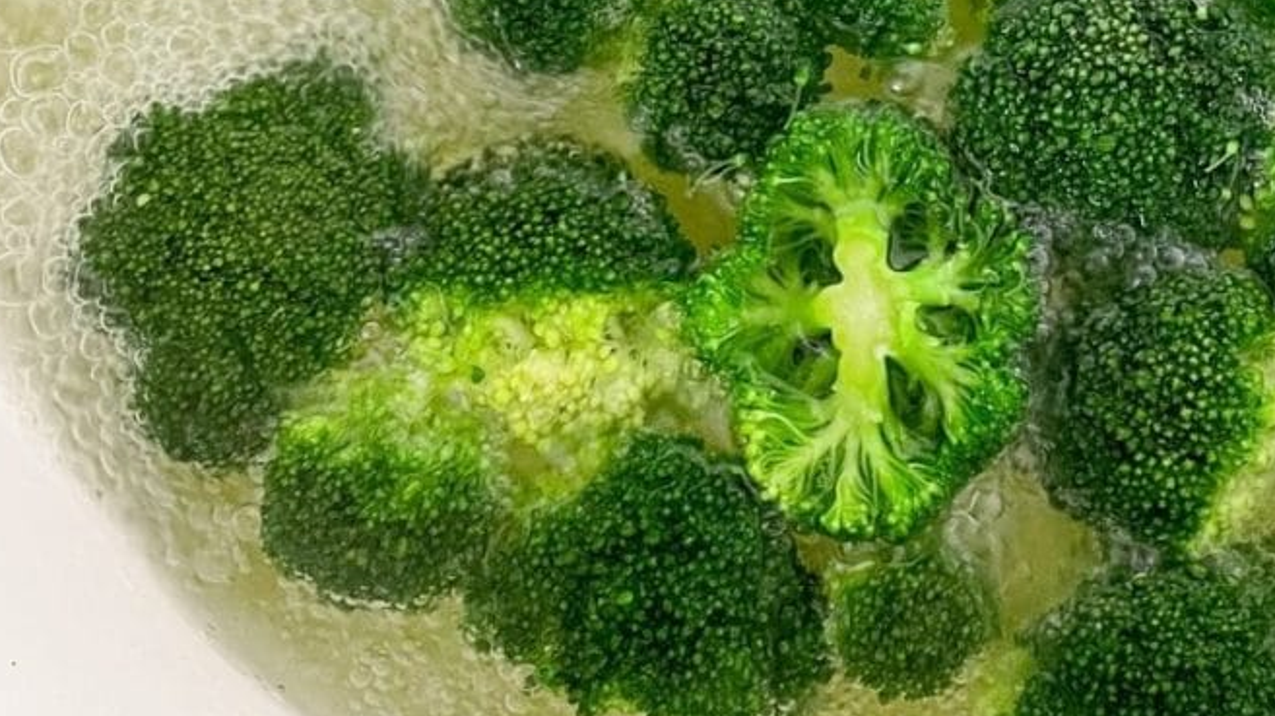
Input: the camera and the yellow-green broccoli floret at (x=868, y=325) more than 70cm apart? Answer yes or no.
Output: no
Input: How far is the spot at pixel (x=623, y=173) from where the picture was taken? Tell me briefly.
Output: Around 39.2cm.
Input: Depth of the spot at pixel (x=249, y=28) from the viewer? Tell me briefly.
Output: Depth: 39.9cm.
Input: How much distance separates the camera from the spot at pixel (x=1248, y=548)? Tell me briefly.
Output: 38.6cm.
